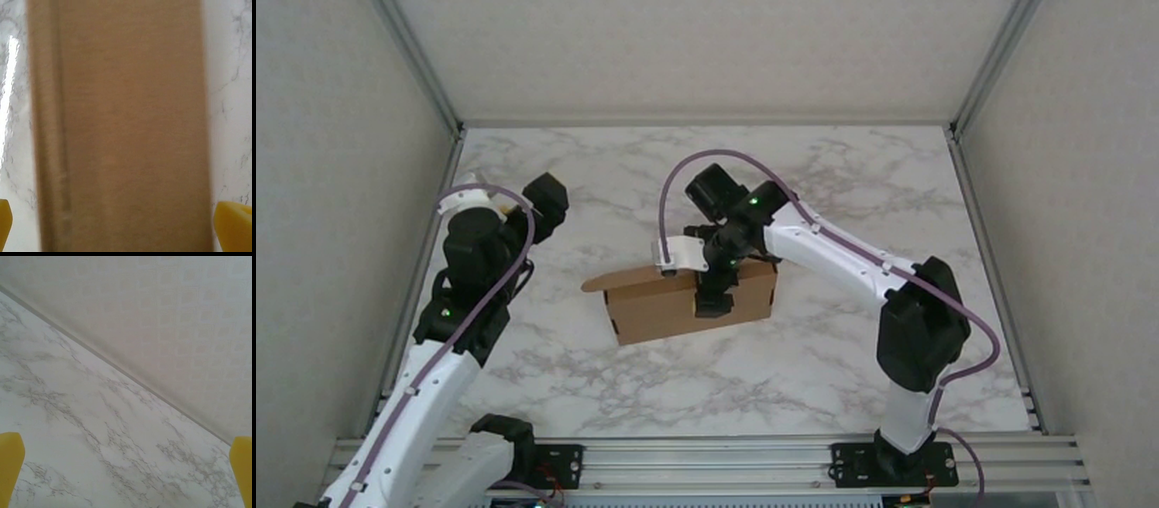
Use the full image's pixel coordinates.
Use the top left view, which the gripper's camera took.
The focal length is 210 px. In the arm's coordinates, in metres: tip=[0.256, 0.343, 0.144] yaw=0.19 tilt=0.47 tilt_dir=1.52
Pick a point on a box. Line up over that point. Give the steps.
Box: pixel (122, 128)
Going straight down, the gripper lands at: (99, 170)
Gap right in the image: about 0.023 m
Gap up in the image: about 0.040 m
Image right, in the arm's axes = (cos(yaw), sin(yaw)) = (cos(0.19), sin(0.19)) = (0.982, 0.189)
Image up, in the arm's axes = (-sin(yaw), cos(yaw)) = (-0.189, 0.982)
Move = gap right * image right + gap up * image up = 0.023 * (0.982, 0.189) + 0.040 * (-0.189, 0.982) = (0.015, 0.044) m
Target = tip + move = (0.256, 0.343) + (0.015, 0.044) = (0.271, 0.387) m
Length of the move = sqrt(0.015^2 + 0.044^2) = 0.046 m
Lined up already (within 0.02 m)? 0.046 >= 0.02, so no
